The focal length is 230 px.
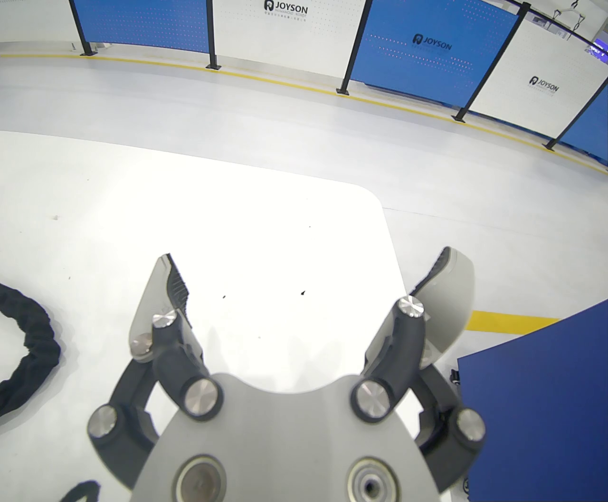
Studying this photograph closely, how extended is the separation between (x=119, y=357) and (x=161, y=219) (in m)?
0.177

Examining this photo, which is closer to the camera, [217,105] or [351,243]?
[351,243]

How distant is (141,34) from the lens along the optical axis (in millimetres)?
2169

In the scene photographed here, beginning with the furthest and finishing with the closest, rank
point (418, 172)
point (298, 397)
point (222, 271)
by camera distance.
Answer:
point (418, 172), point (222, 271), point (298, 397)

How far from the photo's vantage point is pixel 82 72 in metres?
2.026

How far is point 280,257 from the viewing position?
307 millimetres

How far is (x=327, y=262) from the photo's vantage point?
314 mm

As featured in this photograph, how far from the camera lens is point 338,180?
1.517m

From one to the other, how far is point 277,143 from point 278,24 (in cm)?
145.0

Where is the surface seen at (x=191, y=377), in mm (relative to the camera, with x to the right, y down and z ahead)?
(-30, 39, 67)

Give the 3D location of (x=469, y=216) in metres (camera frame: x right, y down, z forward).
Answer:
(1.236, -0.201, 1.497)

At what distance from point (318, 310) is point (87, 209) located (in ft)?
1.110

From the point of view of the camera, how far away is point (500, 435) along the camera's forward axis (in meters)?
0.566

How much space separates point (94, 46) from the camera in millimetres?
2304

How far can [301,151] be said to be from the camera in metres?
1.661

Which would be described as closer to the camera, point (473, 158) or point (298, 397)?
point (298, 397)

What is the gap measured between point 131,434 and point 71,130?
218.7cm
